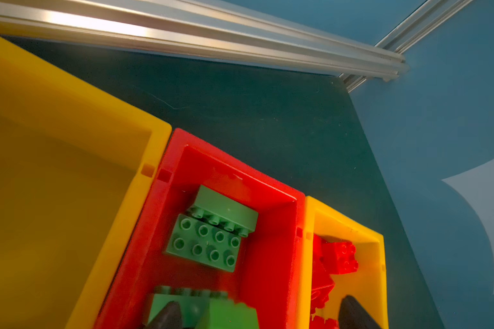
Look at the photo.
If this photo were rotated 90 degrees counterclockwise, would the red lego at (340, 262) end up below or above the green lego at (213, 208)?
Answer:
above
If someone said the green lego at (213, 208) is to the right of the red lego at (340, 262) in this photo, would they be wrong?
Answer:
yes
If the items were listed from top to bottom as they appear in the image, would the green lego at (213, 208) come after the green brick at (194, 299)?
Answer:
no
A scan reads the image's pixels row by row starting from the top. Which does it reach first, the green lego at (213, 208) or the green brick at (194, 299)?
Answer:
the green lego
